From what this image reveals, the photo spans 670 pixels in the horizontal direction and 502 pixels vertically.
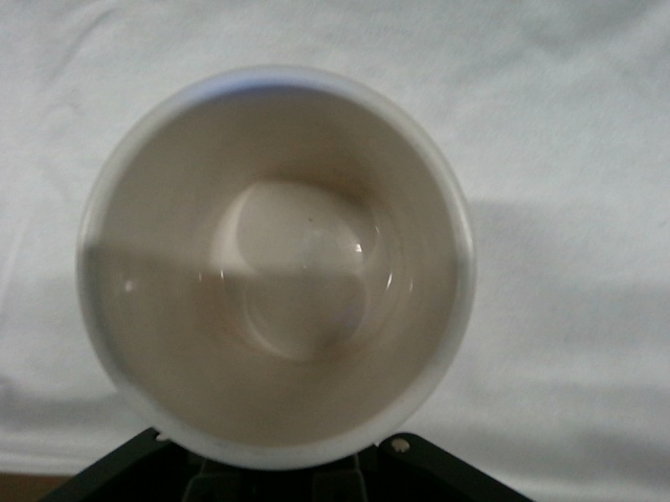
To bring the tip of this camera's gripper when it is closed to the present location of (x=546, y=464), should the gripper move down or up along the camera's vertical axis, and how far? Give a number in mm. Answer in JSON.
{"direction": "down", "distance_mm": 52}

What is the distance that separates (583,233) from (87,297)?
0.227 meters

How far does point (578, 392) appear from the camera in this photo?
0.695ft

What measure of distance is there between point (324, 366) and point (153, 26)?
221 millimetres

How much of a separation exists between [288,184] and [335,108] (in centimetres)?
7.0

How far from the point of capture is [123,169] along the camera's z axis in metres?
0.102

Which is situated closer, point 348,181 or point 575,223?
point 348,181

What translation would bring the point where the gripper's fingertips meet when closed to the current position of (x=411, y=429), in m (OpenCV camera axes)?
(0.051, 0.036, 0.054)

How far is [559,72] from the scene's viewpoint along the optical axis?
0.219m

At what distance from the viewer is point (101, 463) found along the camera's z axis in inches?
4.06

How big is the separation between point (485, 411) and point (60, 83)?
311mm

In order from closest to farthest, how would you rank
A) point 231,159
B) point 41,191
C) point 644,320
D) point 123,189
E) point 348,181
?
point 123,189 < point 231,159 < point 348,181 < point 644,320 < point 41,191

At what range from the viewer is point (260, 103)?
0.110m

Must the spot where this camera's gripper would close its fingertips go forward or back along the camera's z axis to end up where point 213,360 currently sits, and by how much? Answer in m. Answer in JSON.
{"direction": "back", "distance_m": 0.025}

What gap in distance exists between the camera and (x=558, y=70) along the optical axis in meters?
0.219

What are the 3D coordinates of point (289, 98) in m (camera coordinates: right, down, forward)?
(-0.013, -0.042, 0.111)

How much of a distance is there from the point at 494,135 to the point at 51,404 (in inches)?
11.68

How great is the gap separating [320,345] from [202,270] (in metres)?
0.062

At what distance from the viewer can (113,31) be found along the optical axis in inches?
9.46

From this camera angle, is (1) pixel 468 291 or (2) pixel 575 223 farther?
(2) pixel 575 223

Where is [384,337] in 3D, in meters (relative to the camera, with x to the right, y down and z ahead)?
(0.019, 0.034, 0.162)

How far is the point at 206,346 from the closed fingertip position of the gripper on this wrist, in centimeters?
4.8

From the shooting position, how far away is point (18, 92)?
0.800 ft

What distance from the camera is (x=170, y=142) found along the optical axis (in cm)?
10.9

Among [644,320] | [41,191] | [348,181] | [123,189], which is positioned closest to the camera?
[123,189]

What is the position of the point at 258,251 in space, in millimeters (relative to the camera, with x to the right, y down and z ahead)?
(-36, -1, 186)

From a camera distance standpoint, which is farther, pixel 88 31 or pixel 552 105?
pixel 88 31
